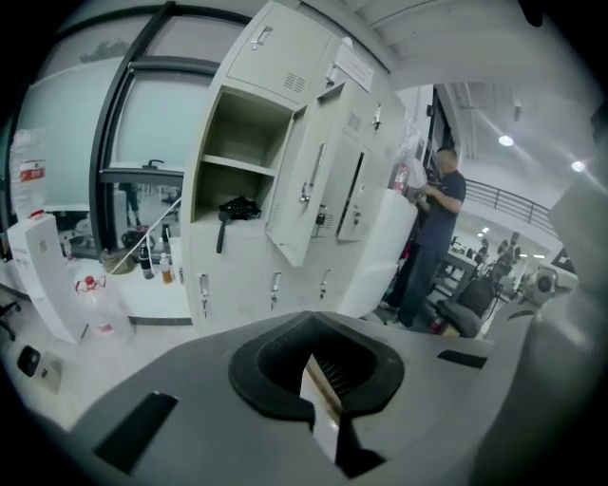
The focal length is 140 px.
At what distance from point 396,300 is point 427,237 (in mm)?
663

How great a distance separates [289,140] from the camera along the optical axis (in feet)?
1.305

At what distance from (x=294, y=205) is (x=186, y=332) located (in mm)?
1284

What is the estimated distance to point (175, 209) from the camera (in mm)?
856

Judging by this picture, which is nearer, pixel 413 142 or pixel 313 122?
pixel 313 122

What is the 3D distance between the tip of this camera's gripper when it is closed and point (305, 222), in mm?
201

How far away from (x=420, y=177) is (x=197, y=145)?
171.2 cm

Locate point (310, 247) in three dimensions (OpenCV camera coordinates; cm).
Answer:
(1.6, 1.9, 63.1)

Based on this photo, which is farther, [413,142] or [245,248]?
[413,142]

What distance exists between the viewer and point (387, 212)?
2.516 feet

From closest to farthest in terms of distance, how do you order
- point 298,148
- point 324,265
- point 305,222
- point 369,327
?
point 369,327, point 305,222, point 298,148, point 324,265

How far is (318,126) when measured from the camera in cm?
27.2

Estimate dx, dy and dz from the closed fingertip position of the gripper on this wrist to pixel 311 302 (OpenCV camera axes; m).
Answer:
(0.019, 0.295, 0.690)

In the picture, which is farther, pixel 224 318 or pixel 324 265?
pixel 324 265

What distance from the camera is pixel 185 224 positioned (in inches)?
13.87

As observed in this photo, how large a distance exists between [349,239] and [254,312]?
595mm

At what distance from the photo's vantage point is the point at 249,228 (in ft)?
1.562

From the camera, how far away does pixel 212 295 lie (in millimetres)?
480

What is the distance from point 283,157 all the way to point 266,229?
24.7 cm

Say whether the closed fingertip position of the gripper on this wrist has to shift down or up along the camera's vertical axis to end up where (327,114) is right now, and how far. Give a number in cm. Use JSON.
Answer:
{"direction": "up", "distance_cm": 33.5}

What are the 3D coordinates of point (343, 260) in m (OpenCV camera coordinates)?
(0.209, 0.100, 0.793)

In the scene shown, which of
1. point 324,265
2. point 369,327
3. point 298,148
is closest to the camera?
point 369,327

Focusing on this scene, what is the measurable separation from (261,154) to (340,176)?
47.4 cm

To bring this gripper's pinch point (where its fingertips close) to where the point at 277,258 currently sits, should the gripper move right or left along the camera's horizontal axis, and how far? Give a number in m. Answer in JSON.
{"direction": "left", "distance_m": 0.123}

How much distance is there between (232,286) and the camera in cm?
50.9

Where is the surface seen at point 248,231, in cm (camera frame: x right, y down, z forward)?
(-19.6, -4.0, 46.4)

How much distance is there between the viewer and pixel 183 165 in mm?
762
